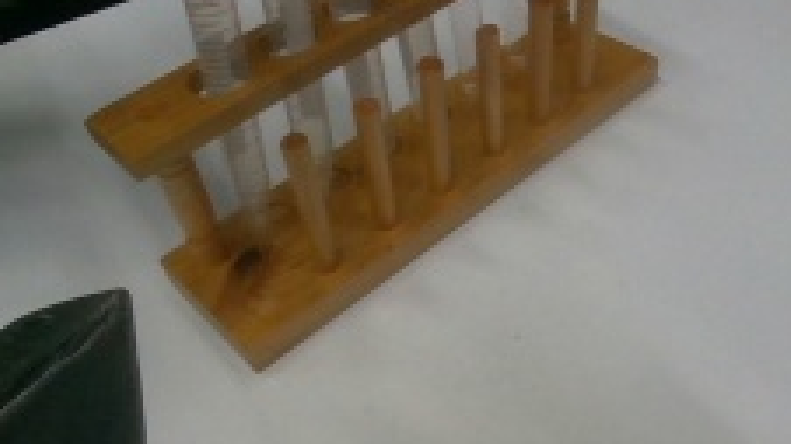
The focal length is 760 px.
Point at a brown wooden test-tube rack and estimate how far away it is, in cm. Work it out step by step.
Pixel: (358, 218)
Edge pixels: (191, 233), (596, 11)
Apparent size = √((596 - 191)² + (233 - 11)²) = 462 px
Physical size ≈ 19.0 cm
Distance = focal length × physical size / apparent size = 760 × 19.0 / 462 = 31.3 cm
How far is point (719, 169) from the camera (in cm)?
32.9
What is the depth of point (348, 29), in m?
0.275
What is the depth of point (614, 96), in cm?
35.4
